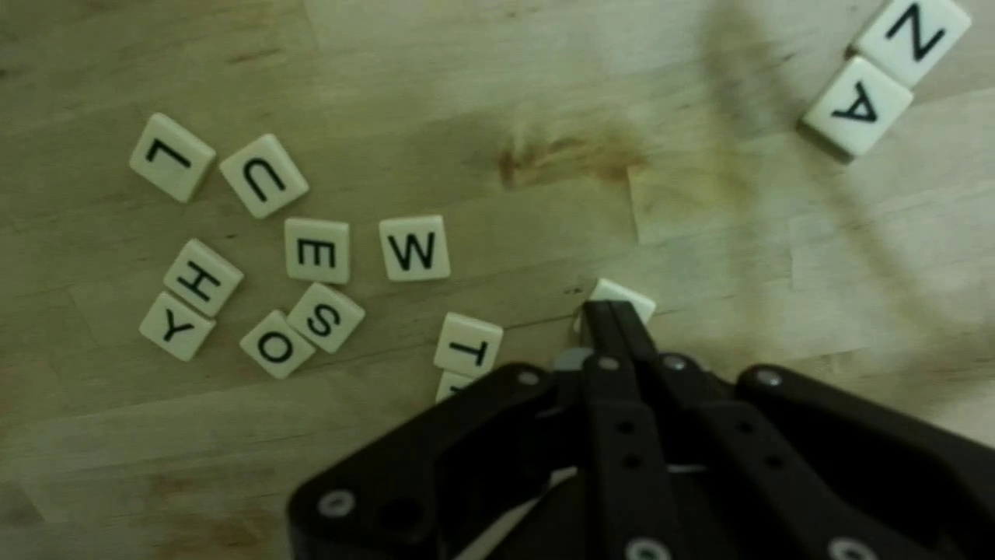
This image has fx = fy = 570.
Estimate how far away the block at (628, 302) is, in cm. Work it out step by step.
Actual span ≈ 2.0 cm
Opposite edges: (595, 286), (652, 314)
Span in pixels = √((652 - 595)² + (314 - 286)²) = 64 px
Depth = focal length · actual span / span in pixels = 570 · 2.0 / 64 = 17.8 cm
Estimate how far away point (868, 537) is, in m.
0.071
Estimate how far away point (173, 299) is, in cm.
18.0
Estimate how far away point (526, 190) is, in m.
0.162
